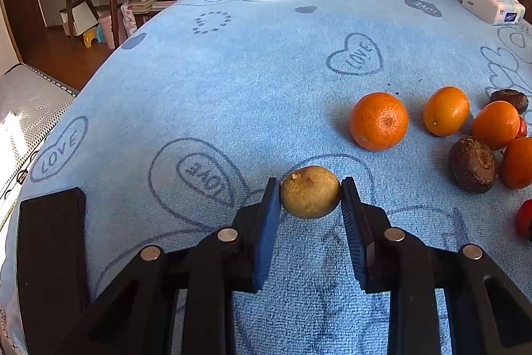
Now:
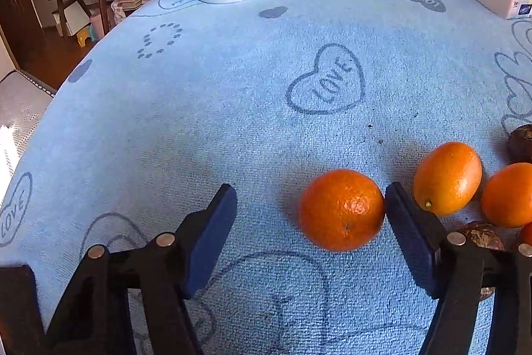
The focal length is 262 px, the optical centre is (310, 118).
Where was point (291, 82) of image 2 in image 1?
[329, 55]
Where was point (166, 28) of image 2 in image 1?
[215, 14]
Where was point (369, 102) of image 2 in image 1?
[387, 70]
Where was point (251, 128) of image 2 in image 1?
[303, 81]
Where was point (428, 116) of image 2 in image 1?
[429, 82]
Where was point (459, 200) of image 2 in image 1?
[456, 121]
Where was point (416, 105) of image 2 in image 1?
[420, 75]
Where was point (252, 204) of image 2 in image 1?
[311, 126]
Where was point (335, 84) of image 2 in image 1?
[361, 58]
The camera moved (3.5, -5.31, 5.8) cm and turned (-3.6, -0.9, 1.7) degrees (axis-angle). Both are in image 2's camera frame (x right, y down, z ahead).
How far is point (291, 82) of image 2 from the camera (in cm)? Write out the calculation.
Match in image 1: (329, 55)
Lens distortion: small
Without the rotation = (329, 55) rotated by (3.6, 0.9, -1.7) degrees = (331, 37)
Disparity in y = 37 - 82 = -45 px
Pixels from centre = 37 - 118 = -81 px
Depth = (focal length * move down - pixels from centre * move ahead) / disparity = (262 * (-5.31) - (-81) * 5.8) / (-45) = (-1391.22 - (-469.8)) / (-45) = -921.42 / (-45) = 20.5 cm
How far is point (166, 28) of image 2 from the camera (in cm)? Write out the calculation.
Match in image 1: (215, 14)
Lens distortion: too large to triangulate
Estimated depth ~ 25.4 cm
